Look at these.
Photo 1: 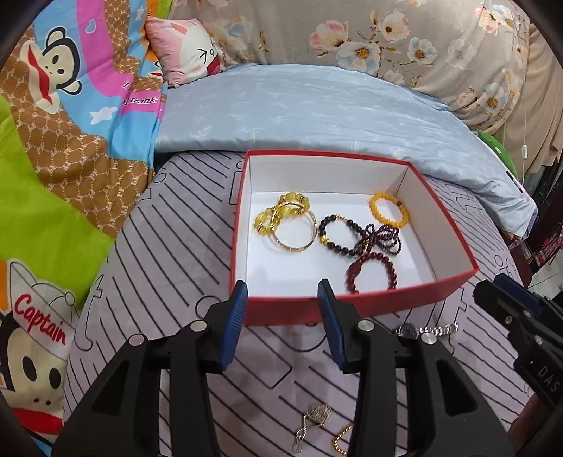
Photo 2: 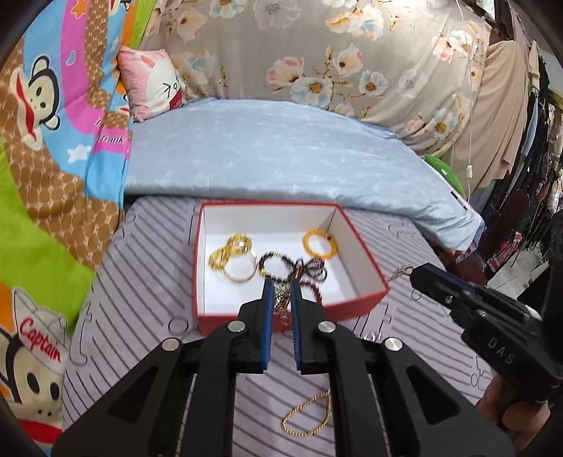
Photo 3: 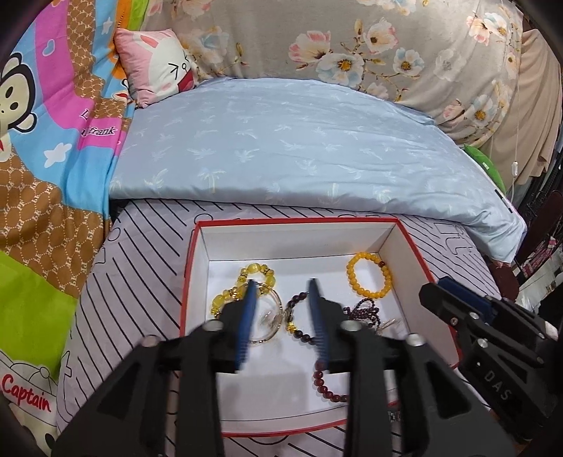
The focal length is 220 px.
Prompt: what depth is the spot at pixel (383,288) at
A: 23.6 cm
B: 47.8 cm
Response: A: 23.6 cm

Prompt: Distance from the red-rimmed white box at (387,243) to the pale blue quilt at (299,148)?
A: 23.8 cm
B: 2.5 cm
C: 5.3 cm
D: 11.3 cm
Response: A: 23.8 cm

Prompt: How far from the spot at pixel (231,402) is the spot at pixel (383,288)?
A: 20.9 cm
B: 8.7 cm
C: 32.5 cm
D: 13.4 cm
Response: A: 20.9 cm

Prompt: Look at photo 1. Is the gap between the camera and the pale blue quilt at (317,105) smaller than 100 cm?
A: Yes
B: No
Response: A: Yes

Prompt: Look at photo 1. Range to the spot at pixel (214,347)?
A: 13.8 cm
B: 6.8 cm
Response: B: 6.8 cm

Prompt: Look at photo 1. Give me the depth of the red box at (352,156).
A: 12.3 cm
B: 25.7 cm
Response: B: 25.7 cm

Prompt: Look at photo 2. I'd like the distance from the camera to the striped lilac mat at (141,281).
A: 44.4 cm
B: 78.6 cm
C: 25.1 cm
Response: C: 25.1 cm

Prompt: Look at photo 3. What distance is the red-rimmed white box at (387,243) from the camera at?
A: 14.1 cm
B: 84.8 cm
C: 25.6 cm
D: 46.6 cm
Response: C: 25.6 cm

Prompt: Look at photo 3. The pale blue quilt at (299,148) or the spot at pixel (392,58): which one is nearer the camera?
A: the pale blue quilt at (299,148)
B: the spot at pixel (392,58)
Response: A: the pale blue quilt at (299,148)

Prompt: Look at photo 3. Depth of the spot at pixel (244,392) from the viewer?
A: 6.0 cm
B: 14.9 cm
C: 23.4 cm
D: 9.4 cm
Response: B: 14.9 cm

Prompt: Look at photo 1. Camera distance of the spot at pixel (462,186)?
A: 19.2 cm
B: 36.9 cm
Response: B: 36.9 cm

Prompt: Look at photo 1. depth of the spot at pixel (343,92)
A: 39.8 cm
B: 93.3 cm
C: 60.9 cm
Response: C: 60.9 cm

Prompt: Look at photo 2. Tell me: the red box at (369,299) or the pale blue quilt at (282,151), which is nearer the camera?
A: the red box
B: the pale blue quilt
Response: A: the red box

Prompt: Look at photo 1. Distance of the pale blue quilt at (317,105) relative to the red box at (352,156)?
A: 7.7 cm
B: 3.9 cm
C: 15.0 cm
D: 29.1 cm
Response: D: 29.1 cm

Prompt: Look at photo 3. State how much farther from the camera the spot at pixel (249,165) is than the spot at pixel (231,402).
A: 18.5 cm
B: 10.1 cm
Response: A: 18.5 cm

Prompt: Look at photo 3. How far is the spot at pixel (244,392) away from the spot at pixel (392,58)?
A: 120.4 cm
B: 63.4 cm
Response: A: 120.4 cm

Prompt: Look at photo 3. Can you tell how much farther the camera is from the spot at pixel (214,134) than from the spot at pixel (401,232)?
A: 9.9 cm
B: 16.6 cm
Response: B: 16.6 cm

